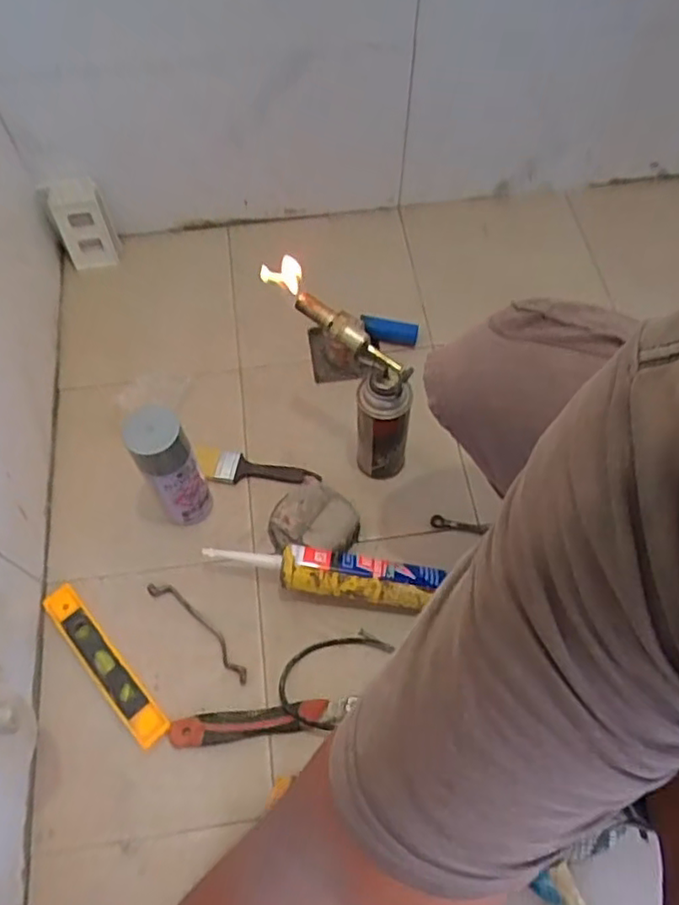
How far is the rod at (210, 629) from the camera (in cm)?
79.2
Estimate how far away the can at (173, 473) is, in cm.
77.3
